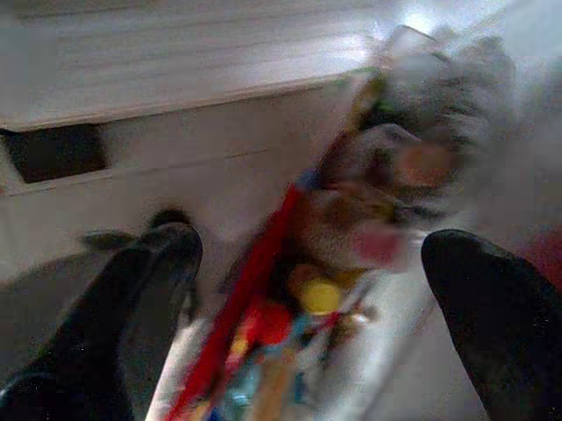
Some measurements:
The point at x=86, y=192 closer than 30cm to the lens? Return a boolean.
False

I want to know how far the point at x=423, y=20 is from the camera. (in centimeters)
49.0cm.

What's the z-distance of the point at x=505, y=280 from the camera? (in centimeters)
7.2cm.

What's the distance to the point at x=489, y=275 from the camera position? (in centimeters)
7.6cm.

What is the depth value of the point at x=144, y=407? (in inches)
2.8in.

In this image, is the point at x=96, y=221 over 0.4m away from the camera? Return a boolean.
True

